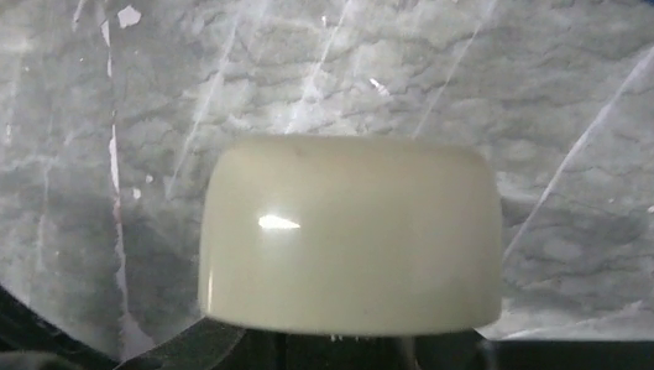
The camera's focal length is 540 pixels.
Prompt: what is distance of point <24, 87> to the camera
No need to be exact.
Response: 20 cm, roughly.

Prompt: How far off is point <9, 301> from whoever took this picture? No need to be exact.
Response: It's roughly 18 cm from the lens.

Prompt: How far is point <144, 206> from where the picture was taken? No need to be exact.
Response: I'd say 20 cm.

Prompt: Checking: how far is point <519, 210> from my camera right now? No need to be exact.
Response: Depth: 15 cm.

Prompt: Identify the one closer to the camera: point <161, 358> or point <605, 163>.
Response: Point <161, 358> is nearer the lens.

